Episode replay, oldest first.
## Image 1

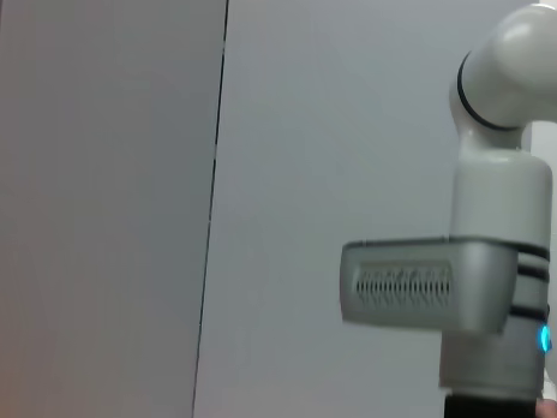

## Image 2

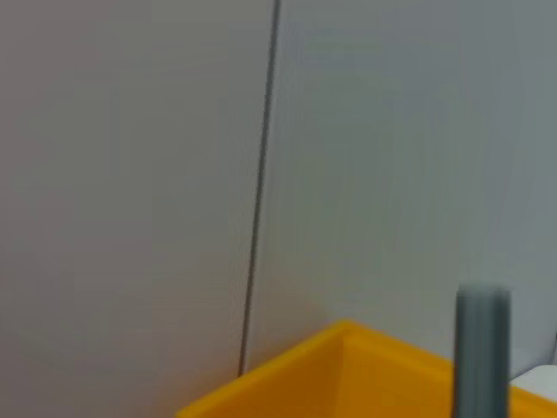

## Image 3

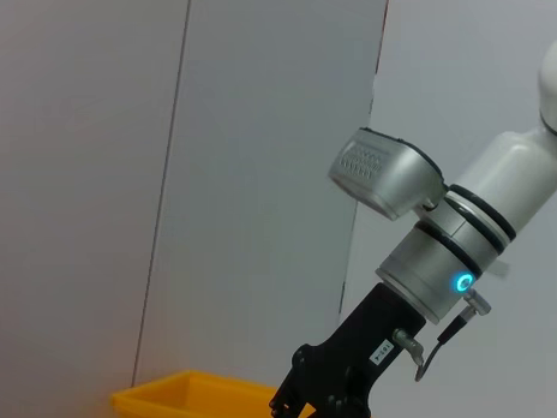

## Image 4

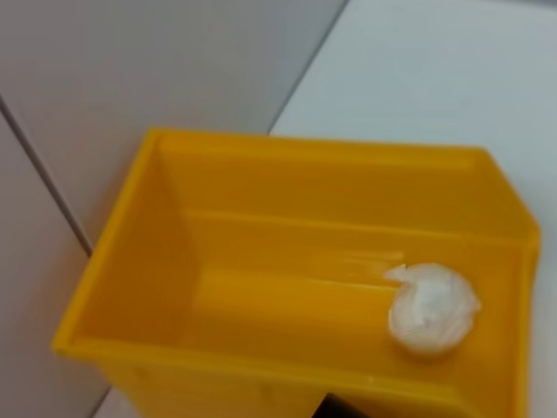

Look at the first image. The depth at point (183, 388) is 92.1 centimeters.
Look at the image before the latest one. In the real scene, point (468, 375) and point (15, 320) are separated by 59.0 centimeters, point to point.
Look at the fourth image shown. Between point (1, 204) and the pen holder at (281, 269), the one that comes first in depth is point (1, 204).
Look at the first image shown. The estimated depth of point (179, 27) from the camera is 87.7 centimeters.
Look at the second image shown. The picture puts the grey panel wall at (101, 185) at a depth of 28.1 centimeters.
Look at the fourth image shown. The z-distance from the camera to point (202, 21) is 44.1 centimeters.
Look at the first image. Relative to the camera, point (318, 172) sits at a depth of 93.2 centimeters.
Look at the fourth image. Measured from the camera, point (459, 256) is 42.0 centimeters away.
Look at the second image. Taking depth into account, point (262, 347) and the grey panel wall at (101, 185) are 13.9 centimeters apart.
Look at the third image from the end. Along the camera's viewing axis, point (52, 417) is 29.6 centimeters out.
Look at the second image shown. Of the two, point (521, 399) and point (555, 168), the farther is point (555, 168).
